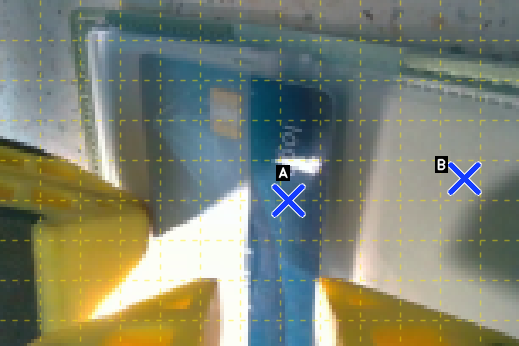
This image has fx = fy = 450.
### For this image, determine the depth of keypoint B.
roughly 0.076 meters

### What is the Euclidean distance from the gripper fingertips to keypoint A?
roughly 0.021 meters

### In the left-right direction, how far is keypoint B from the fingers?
right 0.034 meters

